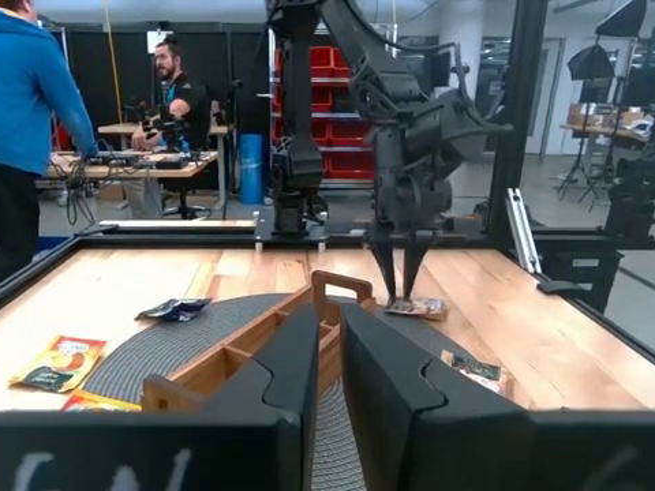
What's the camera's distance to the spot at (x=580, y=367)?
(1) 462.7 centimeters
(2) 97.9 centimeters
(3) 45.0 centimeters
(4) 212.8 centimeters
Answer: (3) 45.0 centimeters
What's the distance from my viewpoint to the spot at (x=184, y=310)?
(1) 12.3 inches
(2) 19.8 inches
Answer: (2) 19.8 inches
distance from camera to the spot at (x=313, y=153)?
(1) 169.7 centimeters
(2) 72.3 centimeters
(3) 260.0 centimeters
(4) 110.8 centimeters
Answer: (2) 72.3 centimeters
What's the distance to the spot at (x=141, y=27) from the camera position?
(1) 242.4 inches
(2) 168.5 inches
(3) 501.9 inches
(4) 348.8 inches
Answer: (2) 168.5 inches
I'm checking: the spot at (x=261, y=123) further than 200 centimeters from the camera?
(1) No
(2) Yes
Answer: (2) Yes
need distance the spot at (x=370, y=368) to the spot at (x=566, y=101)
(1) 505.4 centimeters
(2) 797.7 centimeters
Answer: (1) 505.4 centimeters
